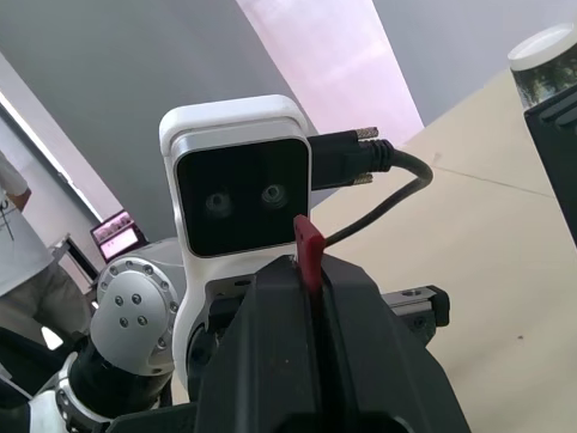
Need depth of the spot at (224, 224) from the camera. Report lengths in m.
approximately 0.15 meters
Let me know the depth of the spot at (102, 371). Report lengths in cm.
approximately 27 centimeters
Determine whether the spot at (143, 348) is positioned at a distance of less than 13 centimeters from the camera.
no
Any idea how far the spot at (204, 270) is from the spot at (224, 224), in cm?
approximately 2 centimeters
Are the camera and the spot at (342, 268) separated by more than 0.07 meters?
yes
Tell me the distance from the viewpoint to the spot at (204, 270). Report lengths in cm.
approximately 16 centimeters
